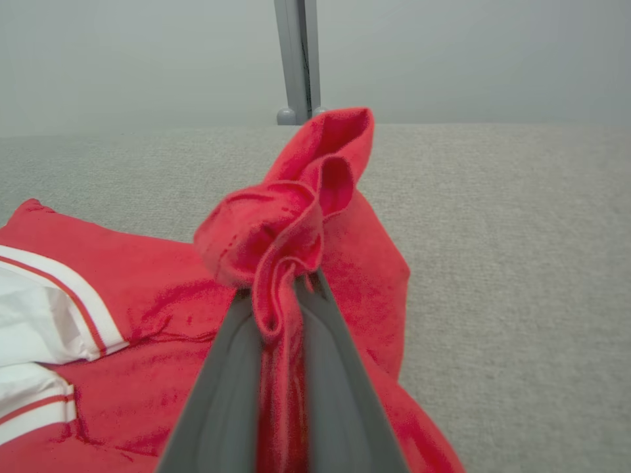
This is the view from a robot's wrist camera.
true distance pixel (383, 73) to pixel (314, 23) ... 14.0 cm
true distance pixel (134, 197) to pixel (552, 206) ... 32.2 cm
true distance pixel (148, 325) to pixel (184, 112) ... 60.2 cm
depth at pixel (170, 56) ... 56.6 cm
